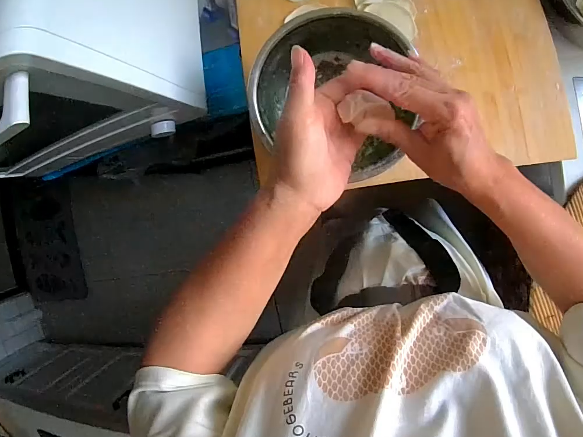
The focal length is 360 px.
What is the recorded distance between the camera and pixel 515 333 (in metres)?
0.227

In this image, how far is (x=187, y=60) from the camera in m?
0.452

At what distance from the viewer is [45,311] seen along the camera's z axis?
6.236ft

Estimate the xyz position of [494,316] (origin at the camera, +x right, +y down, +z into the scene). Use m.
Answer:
(0.162, 0.079, 0.247)

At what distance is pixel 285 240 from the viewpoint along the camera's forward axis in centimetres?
27.5

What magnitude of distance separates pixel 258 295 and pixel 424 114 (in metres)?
0.195

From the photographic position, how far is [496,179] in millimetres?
254

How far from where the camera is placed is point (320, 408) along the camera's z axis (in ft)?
0.720

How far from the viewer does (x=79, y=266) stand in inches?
70.71

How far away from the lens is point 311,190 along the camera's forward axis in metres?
0.261

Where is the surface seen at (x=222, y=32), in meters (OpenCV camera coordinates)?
(-0.122, -0.309, 0.536)

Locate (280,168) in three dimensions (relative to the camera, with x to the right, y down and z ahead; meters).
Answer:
(-0.008, -0.035, 0.248)

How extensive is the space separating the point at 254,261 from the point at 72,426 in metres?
1.277

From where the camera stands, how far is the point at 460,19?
429mm
